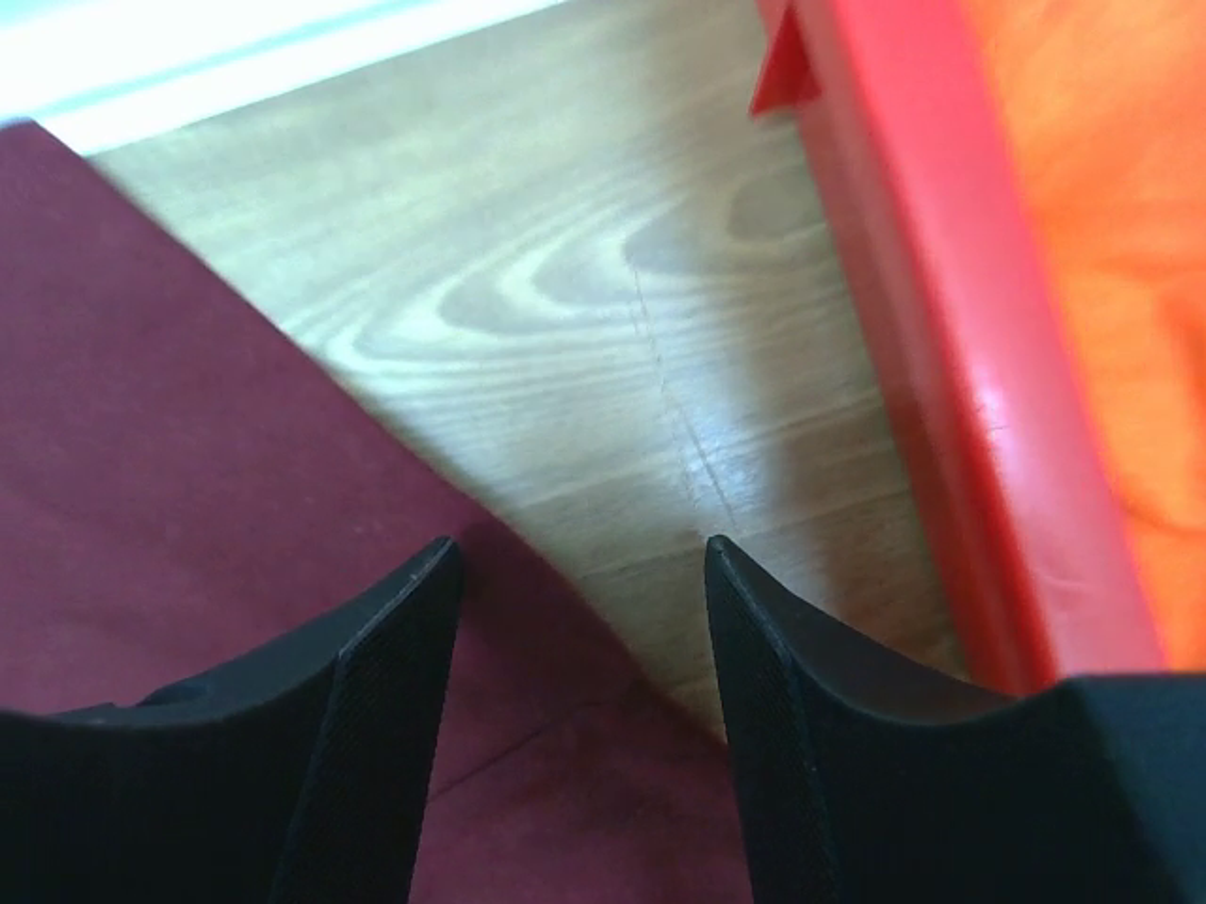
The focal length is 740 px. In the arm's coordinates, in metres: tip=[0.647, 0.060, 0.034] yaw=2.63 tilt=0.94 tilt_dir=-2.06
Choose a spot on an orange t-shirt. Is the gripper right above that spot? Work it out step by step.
Orange t-shirt: at (1099, 80)
Going straight down, the gripper lands at: (582, 550)
Gap right in the image ≈ 0.086 m
Gap up in the image ≈ 0.074 m
Image right, in the arm's axes = (cos(yaw), sin(yaw)) = (cos(2.63), sin(2.63)) = (-0.872, 0.490)
Image up, in the arm's axes = (-sin(yaw), cos(yaw)) = (-0.490, -0.872)
Move = gap right × image right + gap up × image up = 0.086 × (-0.872, 0.490) + 0.074 × (-0.490, -0.872) = (-0.111, -0.022) m
Goal = tip + move = (0.647, 0.060) + (-0.111, -0.022) = (0.536, 0.038) m
Distance to move = √((-0.111)² + (-0.022)²) = 0.113 m
Lined up (within 0.02 m)? 0.113 ≥ 0.02, so no
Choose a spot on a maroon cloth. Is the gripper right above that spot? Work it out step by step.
Maroon cloth: at (198, 494)
Going straight down, the gripper lands at: (582, 550)
Gap right in the image ≈ -0.083 m
Gap up in the image ≈ 0.013 m
Image right, in the arm's axes = (cos(yaw), sin(yaw)) = (cos(2.63), sin(2.63)) = (-0.872, 0.490)
Image up, in the arm's axes = (-sin(yaw), cos(yaw)) = (-0.490, -0.872)
Move = gap right × image right + gap up × image up = -0.083 × (-0.872, 0.490) + 0.013 × (-0.490, -0.872) = (0.066, -0.052) m
Goal = tip + move = (0.647, 0.060) + (0.066, -0.052) = (0.713, 0.008) m
Distance to move = √(0.066² + (-0.052)²) = 0.084 m
Lined up (within 0.02 m)? 0.084 ≥ 0.02, so no
